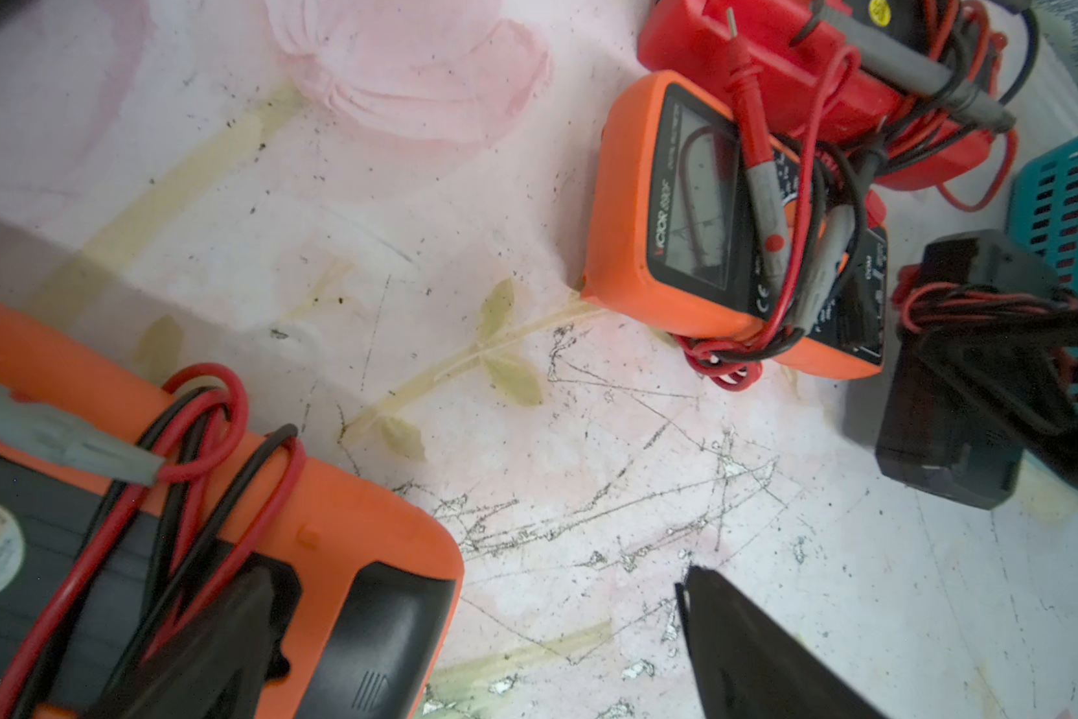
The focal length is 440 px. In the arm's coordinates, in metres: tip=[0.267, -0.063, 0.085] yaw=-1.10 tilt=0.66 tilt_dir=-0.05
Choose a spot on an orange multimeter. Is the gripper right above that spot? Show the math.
Orange multimeter: at (671, 271)
Going straight down, the gripper lands at: (444, 554)
Offset right in the picture ≈ 0.079 m
Offset up in the picture ≈ 0.081 m
Picture right, in the arm's axes = (cos(yaw), sin(yaw)) = (cos(-1.10), sin(-1.10)) = (0.454, -0.891)
Picture up, in the arm's axes = (-sin(yaw), cos(yaw)) = (0.891, 0.454)
Move = offset right × picture right + offset up × picture up = 0.079 × (0.454, -0.891) + 0.081 × (0.891, 0.454) = (0.108, -0.034) m
Target = tip + move = (0.267, -0.063) + (0.108, -0.034) = (0.375, -0.097) m
Distance to move = √(0.108² + (-0.034)²) = 0.113 m
Lined up (within 0.02 m)? 0.113 ≥ 0.02, so no
